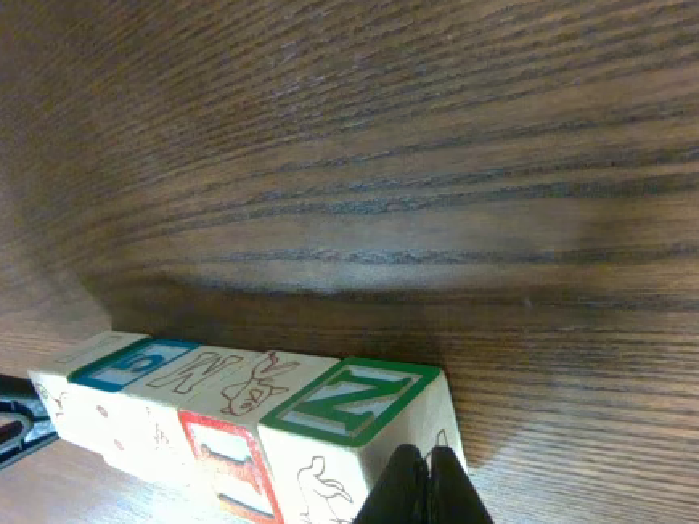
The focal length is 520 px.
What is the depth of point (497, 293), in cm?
10.2
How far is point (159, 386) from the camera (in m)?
0.140
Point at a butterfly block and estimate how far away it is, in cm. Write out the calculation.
Position in the image: (373, 407)
Endpoints: (277, 493), (447, 384)
Size in pixels = sqrt((447 - 277)^2 + (493 - 384)^2) = 202 px
Physical size: about 4.3 cm
Distance = focal length * physical size / size in pixels = 520 * 4.3 / 202 = 11.1 cm
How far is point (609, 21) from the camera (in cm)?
7.5
